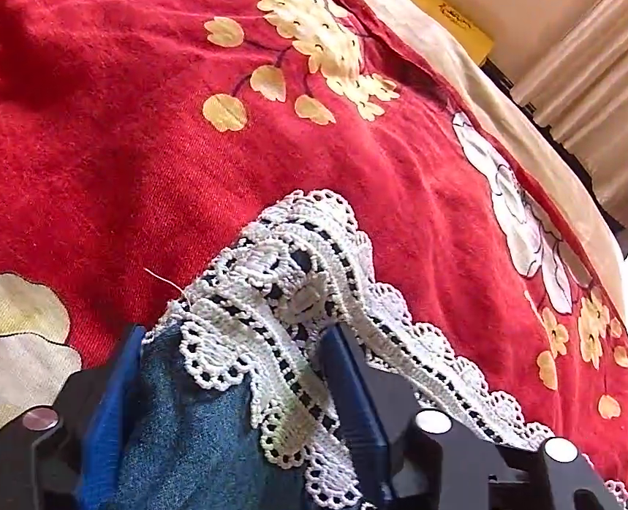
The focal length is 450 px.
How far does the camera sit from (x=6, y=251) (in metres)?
0.10

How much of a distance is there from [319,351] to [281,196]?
0.198 feet

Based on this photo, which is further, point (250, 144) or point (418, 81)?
point (418, 81)

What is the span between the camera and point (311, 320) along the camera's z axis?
0.342ft

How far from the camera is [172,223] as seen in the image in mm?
124

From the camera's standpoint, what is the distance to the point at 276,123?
155mm

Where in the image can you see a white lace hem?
[293,272]

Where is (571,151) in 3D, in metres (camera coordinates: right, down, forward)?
(0.842, -0.308, 1.254)

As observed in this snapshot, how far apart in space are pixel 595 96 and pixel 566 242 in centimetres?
117.2

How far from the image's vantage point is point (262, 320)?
9.8 cm

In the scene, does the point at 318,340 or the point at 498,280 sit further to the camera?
the point at 498,280

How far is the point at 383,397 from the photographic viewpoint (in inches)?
3.38

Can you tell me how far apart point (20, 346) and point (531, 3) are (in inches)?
58.15

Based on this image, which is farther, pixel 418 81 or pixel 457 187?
pixel 418 81

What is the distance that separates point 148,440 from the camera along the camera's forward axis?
0.277ft

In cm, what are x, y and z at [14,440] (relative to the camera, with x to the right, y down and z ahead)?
(-5.0, 3.4, 6.0)

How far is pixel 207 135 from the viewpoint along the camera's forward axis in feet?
0.46

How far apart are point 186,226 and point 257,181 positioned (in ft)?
0.10
